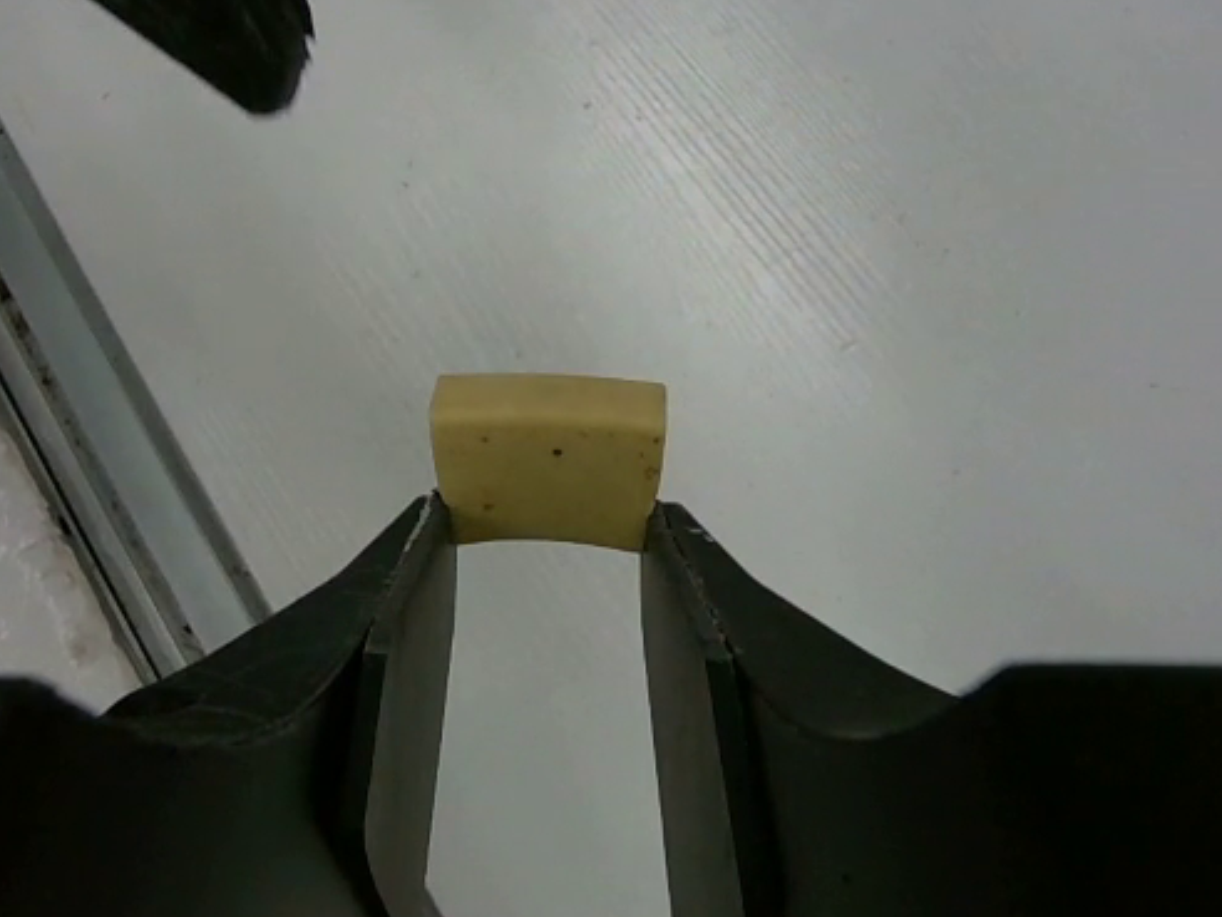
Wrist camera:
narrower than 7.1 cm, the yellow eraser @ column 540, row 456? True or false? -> True
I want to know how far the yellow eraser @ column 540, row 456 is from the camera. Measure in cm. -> 13.6
